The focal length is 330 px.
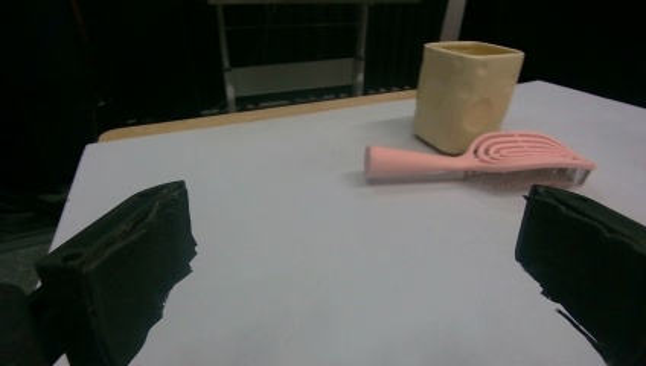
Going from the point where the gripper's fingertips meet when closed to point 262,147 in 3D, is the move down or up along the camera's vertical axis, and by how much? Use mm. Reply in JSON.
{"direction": "up", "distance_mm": 45}

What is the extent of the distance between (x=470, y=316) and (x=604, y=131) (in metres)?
0.420

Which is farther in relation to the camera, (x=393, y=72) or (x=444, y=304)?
(x=393, y=72)

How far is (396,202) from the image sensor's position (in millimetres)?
304

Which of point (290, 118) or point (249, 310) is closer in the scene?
point (249, 310)

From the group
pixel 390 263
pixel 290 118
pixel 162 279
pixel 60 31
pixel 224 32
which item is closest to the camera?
pixel 162 279

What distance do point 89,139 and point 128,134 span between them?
1066mm

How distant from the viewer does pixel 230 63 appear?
1715 millimetres

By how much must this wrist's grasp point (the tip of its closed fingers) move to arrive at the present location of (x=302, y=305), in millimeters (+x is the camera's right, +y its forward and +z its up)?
(-23, 94, -74)

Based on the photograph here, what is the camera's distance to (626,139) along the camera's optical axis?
16.98 inches

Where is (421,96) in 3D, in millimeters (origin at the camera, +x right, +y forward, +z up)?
(116, 391, 103)

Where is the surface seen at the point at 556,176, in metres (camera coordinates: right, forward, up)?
(0.229, 0.322, 0.007)

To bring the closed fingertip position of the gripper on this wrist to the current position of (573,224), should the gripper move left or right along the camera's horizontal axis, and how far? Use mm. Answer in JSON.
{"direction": "right", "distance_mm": 46}

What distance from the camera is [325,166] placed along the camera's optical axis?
0.356 metres

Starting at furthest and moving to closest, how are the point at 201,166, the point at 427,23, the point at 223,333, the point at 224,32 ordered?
the point at 427,23 → the point at 224,32 → the point at 201,166 → the point at 223,333

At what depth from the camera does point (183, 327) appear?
0.192 m

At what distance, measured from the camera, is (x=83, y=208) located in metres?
0.286

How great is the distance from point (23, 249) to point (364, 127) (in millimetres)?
1447

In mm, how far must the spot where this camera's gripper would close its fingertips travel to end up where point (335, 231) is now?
160

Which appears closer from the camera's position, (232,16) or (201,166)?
(201,166)

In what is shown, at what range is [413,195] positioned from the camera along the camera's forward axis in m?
0.312

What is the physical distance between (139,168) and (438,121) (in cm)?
32.9

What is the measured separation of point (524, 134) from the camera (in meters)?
0.348

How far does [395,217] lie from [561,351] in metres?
0.140

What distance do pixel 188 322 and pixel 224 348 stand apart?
3.0 cm

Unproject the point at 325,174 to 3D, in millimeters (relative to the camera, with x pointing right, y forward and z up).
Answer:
(2, 342, 9)

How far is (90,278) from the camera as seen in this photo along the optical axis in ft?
0.182
